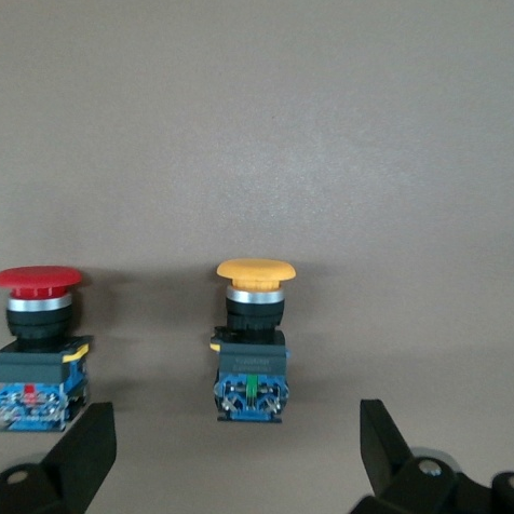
To reach the red-capped button seen at (32, 282), the yellow cap seen at (254, 275) would have to move horizontally in the image, toward the left.
Gripper direction (vertical, image) to get away from the red-capped button seen at (32, 282): down.
